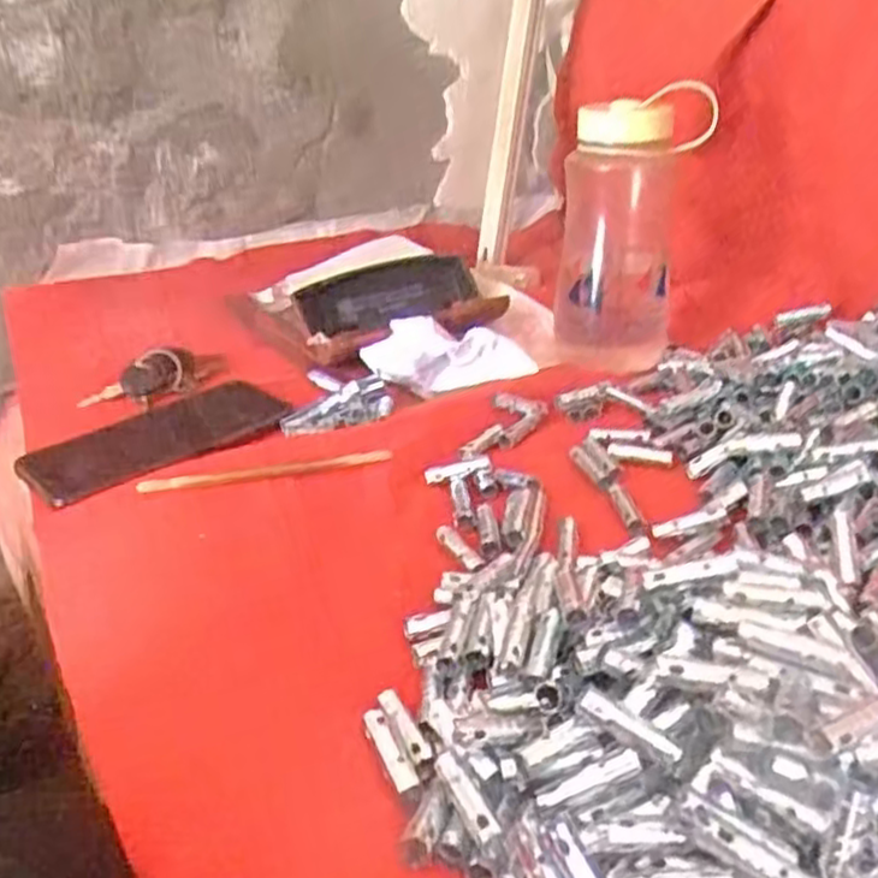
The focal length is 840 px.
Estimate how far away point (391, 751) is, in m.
0.316
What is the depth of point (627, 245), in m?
0.601
